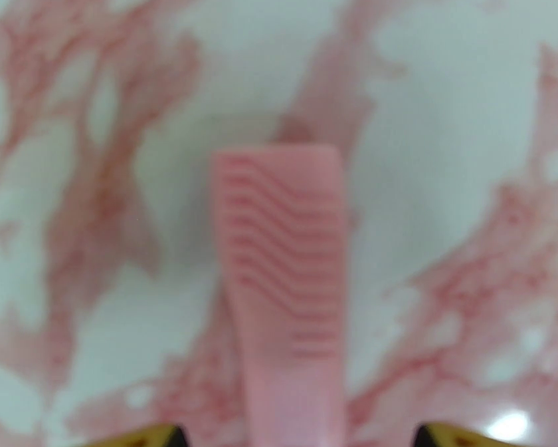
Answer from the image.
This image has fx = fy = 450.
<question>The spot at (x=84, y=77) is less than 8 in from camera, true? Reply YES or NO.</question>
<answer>YES.</answer>
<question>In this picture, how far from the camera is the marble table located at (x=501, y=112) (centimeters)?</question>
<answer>12.4 cm.</answer>
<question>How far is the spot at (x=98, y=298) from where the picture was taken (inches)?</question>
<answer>5.1 in.</answer>
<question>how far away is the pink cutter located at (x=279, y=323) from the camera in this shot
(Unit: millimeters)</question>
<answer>123 mm.</answer>
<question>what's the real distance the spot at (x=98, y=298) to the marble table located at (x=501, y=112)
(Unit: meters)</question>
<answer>0.140 m.</answer>
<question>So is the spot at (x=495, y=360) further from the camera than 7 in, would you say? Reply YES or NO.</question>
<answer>NO.</answer>
